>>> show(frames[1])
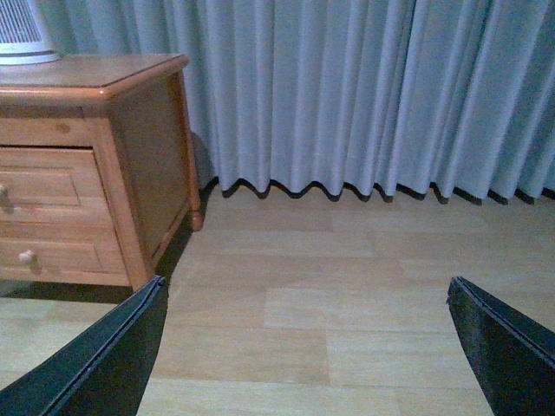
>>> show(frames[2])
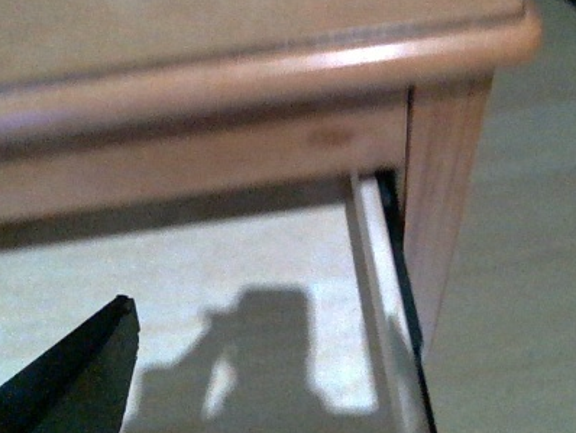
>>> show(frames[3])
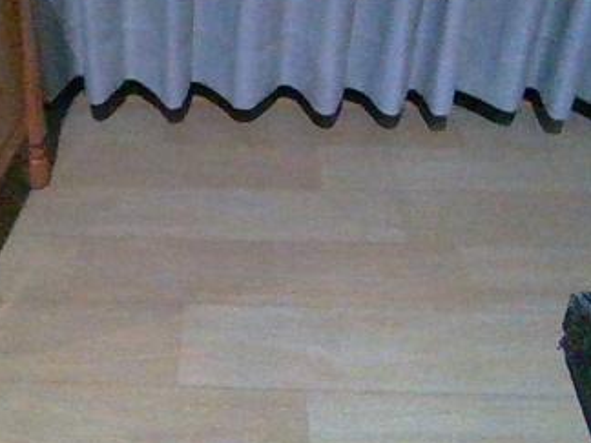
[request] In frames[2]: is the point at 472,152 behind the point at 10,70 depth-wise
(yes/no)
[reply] yes
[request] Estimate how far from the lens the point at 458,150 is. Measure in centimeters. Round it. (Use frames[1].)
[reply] 109 centimetres
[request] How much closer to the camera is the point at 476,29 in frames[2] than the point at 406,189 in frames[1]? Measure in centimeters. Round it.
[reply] 109 centimetres
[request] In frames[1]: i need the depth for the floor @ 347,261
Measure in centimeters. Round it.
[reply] 96 centimetres
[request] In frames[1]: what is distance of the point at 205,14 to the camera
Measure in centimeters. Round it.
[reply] 94 centimetres
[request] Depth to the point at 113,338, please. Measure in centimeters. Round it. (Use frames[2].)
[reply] 9 centimetres
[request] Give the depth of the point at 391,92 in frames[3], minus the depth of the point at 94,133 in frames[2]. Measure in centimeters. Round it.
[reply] 93 centimetres
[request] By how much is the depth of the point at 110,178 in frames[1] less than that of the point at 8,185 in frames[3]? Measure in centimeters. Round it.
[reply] 48 centimetres
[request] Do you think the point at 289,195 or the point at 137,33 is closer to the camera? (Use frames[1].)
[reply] the point at 137,33
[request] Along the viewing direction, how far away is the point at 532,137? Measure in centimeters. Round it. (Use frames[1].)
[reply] 102 centimetres
